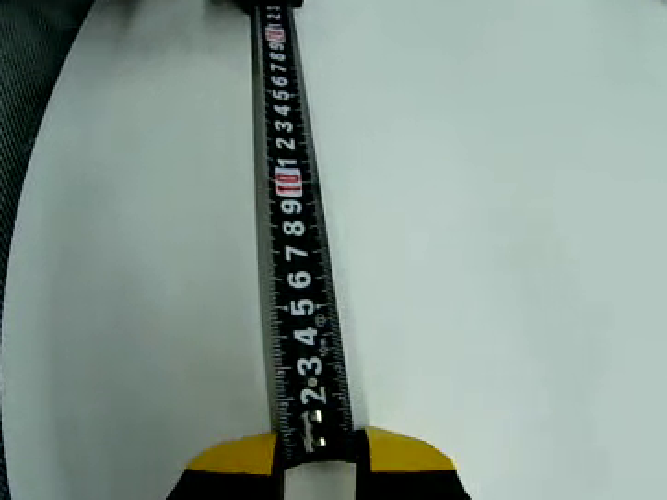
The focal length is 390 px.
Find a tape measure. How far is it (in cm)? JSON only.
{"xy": [310, 388], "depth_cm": 11.3}
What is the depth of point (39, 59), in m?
0.211
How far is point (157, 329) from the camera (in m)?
0.140
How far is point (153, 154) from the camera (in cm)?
17.1
